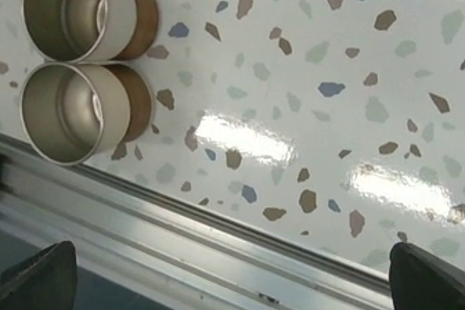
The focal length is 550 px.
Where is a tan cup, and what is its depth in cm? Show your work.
Location: (89, 13)
Opposite edges: (22, 7), (157, 7)
Size in the image = 157 - 22 = 135 px
Physical size ≈ 10.2 cm
Depth = focal length * physical size / size in the image = 550 * 10.2 / 135 = 41.6 cm
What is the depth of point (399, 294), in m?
0.141
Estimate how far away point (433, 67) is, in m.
0.377
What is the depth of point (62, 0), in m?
0.432
